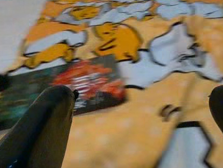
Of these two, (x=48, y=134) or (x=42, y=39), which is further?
(x=42, y=39)

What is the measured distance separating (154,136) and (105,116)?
0.057 meters

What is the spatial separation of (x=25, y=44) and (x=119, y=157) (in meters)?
0.393

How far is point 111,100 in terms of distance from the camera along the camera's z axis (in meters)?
0.285

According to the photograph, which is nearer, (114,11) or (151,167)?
(151,167)

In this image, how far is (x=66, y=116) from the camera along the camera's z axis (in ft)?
0.304

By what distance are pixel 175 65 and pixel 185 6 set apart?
1.125 feet

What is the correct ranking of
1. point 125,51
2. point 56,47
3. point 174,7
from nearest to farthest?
point 125,51 → point 56,47 → point 174,7

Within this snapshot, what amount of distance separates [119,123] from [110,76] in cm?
12.3

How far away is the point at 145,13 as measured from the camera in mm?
572

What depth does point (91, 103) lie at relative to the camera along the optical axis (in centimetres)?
28.8

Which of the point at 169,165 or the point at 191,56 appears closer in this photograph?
the point at 169,165

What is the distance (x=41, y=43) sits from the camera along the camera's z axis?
48.2 centimetres

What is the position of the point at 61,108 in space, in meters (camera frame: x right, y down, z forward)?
(-0.020, 0.010, 0.087)

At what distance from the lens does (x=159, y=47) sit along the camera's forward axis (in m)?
0.373

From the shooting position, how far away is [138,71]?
33.3 cm

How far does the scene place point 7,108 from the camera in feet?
1.034

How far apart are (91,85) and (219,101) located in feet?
0.793

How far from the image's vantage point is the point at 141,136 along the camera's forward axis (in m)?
0.204

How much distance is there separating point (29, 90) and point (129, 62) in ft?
0.550

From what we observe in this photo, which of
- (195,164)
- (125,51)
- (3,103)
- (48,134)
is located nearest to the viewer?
(48,134)

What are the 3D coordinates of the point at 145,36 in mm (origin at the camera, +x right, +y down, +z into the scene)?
(67, -93, 406)

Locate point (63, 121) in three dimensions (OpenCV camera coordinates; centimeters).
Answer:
(-1.9, 1.5, 8.9)
